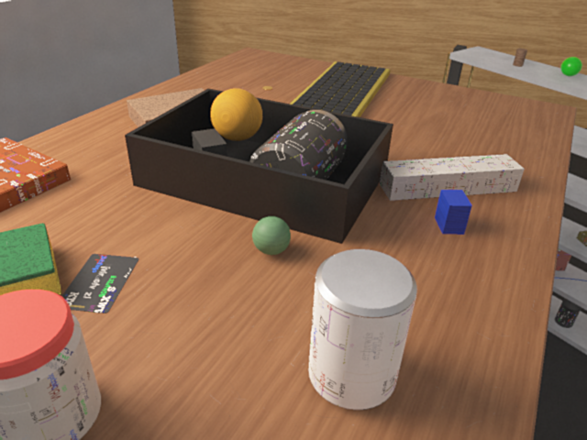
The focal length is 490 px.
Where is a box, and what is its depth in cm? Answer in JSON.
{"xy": [449, 176], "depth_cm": 65.7}
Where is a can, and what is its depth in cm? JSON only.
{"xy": [359, 327], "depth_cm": 34.0}
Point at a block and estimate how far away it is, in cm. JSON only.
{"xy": [452, 212], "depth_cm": 58.3}
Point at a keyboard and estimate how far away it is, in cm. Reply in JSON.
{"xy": [344, 89], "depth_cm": 97.2}
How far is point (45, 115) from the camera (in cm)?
107.2
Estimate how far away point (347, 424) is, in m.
0.383
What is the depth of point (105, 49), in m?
1.164
